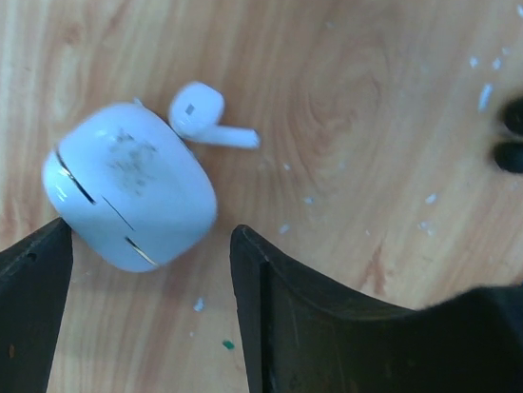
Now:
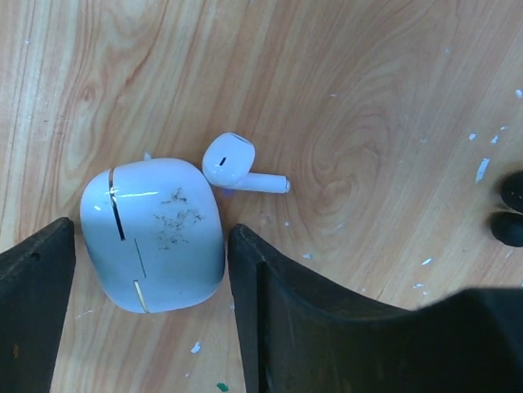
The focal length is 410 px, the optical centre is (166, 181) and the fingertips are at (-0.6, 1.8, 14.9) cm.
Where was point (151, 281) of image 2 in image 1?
[141, 232]
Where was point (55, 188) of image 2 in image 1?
[43, 143]
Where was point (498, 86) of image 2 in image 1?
[500, 5]
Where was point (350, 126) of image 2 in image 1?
[348, 57]
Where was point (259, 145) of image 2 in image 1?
[252, 84]
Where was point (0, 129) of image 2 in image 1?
out of view
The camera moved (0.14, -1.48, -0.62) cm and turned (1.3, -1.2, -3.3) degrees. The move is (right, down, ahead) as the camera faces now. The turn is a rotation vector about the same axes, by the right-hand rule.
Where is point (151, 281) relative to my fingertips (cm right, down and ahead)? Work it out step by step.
In image 1: (141, 232)
Lens distortion: small
With the camera's turn undone = (141, 232) rotated by (-1.3, 1.2, 3.3) degrees = (146, 240)
Shift in y = 240 - 281 = -41 px
Pixels from centre = 240 - 181 = 59 px
Depth = (focal length * move down - pixels from centre * move ahead) / shift = (410 * (-1.48) - 59 * (-0.62)) / (-41) = (-606.8 - (-36.58)) / (-41) = -570.22 / (-41) = 13.9 cm
Right of the camera = (x - centre x) * depth / focal length = (151 - 166) * 13.9 / 410 = -0.5 cm
Down from the camera = (y - centre y) * depth / focal length = (281 - 181) * 13.9 / 410 = 3.4 cm
Offset = (right, down, depth) - fingertips = (-0.5, 3.4, 13.9) - (-0.6, 1.8, 14.9) = (0.1, 1.6, -1.0) cm
Would the fingertips close on that exact spot? yes
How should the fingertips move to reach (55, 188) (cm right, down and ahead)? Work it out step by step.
In image 1: (43, 143)
Lens distortion: small
With the camera's turn undone = (43, 143) rotated by (-1.3, 1.2, 3.3) degrees = (55, 146)
Shift in y = 146 - 188 = -42 px
Pixels from centre = 146 - 181 = -35 px
Depth = (focal length * move down - pixels from centre * move ahead) / shift = (410 * (-1.48) - (-35) * (-0.62)) / (-42) = (-606.8 - 21.7) / (-42) = -628.5 / (-42) = 15.0 cm
Right of the camera = (x - centre x) * depth / focal length = (55 - 166) * 15.0 / 410 = -4.1 cm
Down from the camera = (y - centre y) * depth / focal length = (188 - 181) * 15.0 / 410 = 0.3 cm
Offset = (right, down, depth) - fingertips = (-4.1, 0.3, 15.0) - (-0.6, 1.8, 14.9) = (-3.5, -1.5, 0.1) cm
Would the fingertips close on that exact spot? maybe
